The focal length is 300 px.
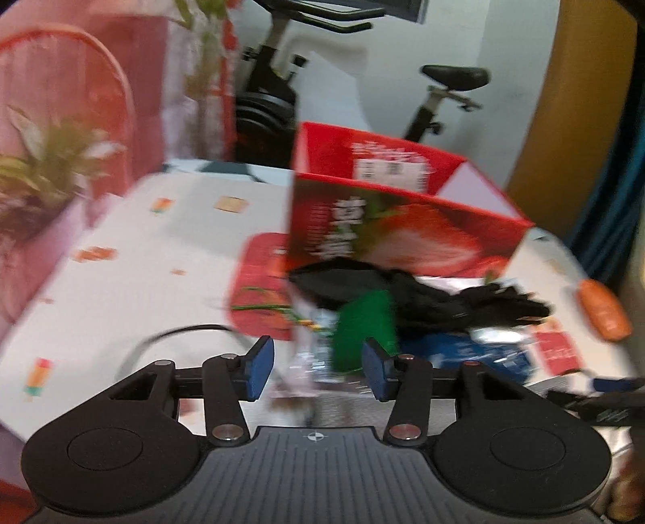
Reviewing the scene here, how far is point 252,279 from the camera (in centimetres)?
34.6

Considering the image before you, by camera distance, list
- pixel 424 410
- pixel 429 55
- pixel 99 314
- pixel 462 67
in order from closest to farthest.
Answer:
pixel 424 410 < pixel 99 314 < pixel 462 67 < pixel 429 55

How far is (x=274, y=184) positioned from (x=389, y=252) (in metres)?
0.30

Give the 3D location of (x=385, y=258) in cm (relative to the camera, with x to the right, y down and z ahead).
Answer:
(7.9, -1.6, 34.4)

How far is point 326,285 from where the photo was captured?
0.31 metres

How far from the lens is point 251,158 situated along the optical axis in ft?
3.39

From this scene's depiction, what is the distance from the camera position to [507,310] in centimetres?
24.5

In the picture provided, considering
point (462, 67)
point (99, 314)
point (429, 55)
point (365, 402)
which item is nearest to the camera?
point (365, 402)

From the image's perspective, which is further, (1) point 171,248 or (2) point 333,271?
(1) point 171,248

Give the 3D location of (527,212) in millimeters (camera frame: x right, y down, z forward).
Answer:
(647, -182, 748)

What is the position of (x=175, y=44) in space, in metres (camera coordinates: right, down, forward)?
(-0.284, -0.458, 0.425)

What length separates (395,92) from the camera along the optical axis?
1.08 m

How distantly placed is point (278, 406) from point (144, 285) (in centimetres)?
20.8

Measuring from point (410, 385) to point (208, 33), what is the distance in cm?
80.5

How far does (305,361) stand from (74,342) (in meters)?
0.24

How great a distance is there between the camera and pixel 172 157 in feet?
1.92

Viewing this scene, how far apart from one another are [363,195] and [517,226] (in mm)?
202

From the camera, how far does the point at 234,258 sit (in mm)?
368

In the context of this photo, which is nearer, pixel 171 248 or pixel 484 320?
pixel 484 320

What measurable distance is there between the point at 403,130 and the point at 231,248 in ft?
3.61

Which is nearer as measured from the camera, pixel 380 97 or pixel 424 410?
pixel 424 410

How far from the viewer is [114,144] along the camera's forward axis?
372 mm

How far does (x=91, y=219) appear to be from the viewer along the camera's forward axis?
0.37m
